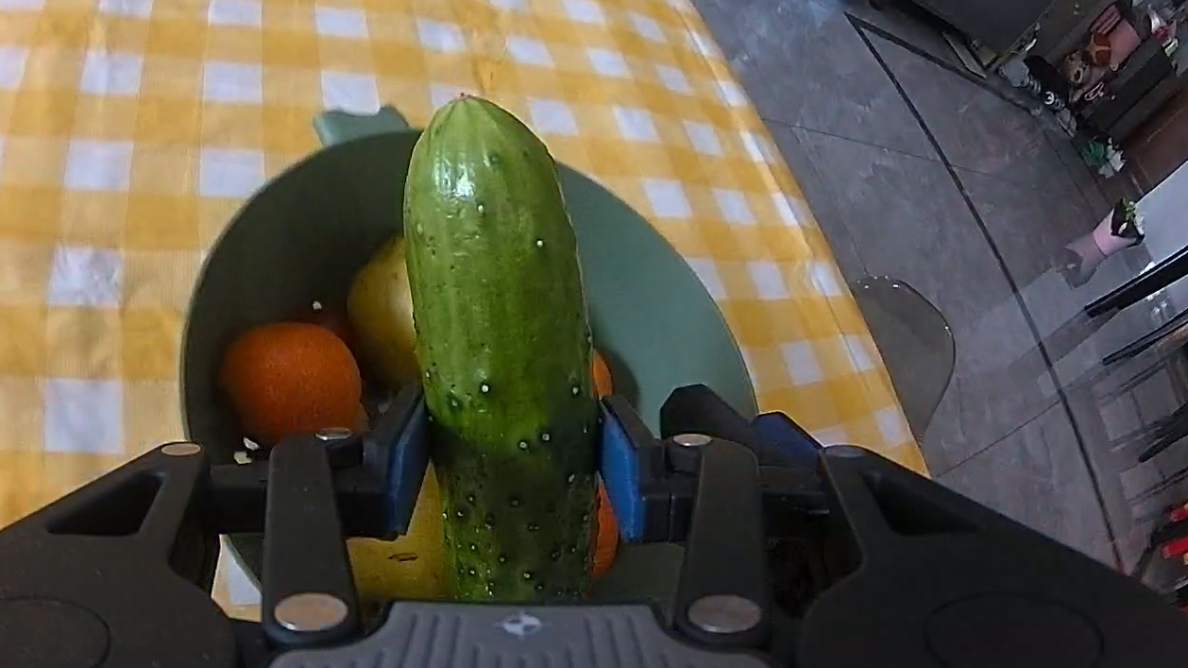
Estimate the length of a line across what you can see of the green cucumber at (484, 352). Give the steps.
Actual span ≈ 3.3 cm
Edges: (417, 361), (591, 339)
Span in the image = √((591 - 417)² + (361 - 339)²) = 175 px
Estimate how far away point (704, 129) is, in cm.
49.1
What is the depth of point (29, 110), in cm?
26.3
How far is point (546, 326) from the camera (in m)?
0.12
